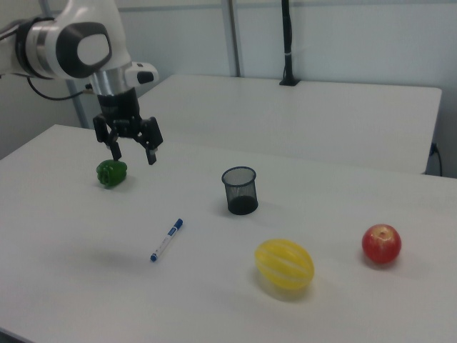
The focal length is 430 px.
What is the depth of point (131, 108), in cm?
86.2
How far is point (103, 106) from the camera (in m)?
0.856
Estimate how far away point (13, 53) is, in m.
0.739
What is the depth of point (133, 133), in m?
0.889
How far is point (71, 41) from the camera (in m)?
0.700
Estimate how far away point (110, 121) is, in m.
0.904
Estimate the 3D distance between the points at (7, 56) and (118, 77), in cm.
18.8
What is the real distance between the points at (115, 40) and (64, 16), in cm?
9.5
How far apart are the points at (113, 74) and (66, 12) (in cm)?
13.1
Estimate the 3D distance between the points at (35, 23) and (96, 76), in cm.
13.2
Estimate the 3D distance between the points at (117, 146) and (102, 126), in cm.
5.5
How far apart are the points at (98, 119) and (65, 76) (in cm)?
18.9
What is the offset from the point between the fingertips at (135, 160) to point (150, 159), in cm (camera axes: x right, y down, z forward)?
3.9, -0.1, -3.3
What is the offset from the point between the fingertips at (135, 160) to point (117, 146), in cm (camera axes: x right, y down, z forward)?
-4.1, -3.2, 0.8
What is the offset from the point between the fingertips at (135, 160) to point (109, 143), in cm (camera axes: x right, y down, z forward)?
-5.3, -3.5, -1.3
